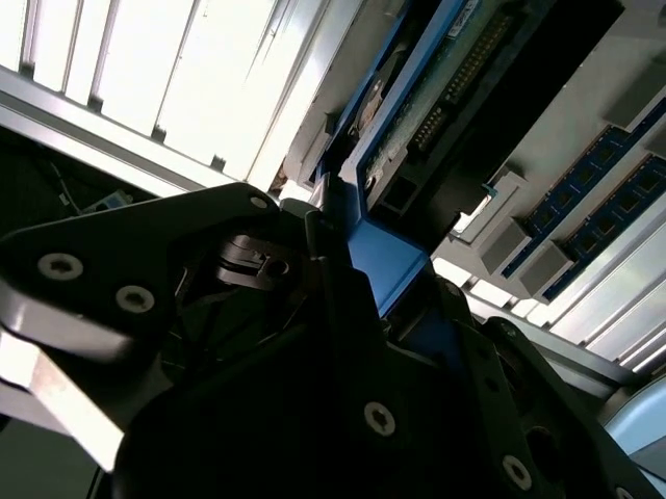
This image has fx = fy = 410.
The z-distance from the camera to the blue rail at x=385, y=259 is 12.1cm.
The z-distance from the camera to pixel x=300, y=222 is 12.0cm.
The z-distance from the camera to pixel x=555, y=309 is 31.9cm.
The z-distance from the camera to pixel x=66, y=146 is 25.9cm.
